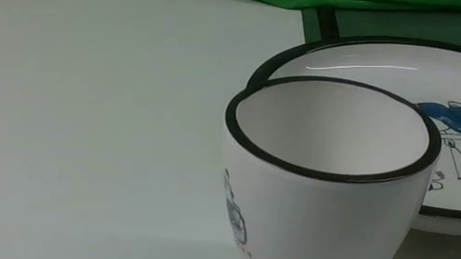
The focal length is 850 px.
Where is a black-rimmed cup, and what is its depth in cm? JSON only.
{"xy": [333, 144], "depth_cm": 33.6}
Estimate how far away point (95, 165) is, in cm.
41.0
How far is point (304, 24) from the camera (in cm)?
57.0
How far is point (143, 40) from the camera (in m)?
0.531
